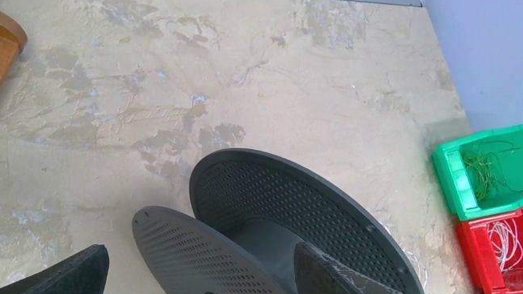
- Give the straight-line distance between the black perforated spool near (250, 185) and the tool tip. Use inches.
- 3.3 inches
